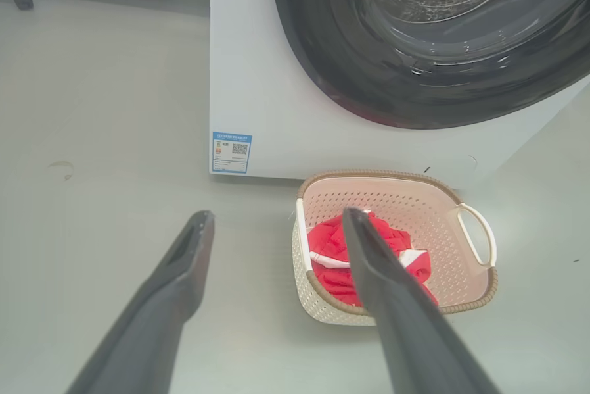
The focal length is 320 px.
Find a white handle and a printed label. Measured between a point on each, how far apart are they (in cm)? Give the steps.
White handle: pixel (466, 208), depth ≈ 52.5 cm
Printed label: pixel (232, 145), depth ≈ 56.5 cm
Difference in the image plane ≈ 40.3 cm
Depth difference = 56.5 - 52.5 = 4.0 cm
Straight-line distance = √(difference in the image plane² + depth difference²) = √(40.3² + 4.0²) = 40.5 cm
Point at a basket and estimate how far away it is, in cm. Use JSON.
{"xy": [407, 199], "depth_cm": 58.8}
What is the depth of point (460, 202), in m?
0.533
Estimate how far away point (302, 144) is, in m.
0.570
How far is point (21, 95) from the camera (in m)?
0.692
